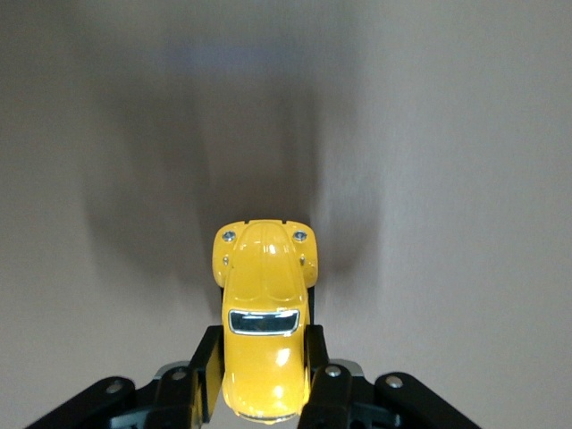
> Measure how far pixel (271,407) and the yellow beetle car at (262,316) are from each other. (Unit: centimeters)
I get 3.5 centimeters.
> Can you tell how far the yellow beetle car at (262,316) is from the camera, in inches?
Looks like 5.2 inches.
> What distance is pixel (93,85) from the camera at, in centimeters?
I'd say 14.6 centimeters.
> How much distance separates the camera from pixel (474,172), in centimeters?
I'd say 15.6 centimeters.
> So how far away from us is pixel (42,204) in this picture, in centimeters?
I'd say 15.8 centimeters.
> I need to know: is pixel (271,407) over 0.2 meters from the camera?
no
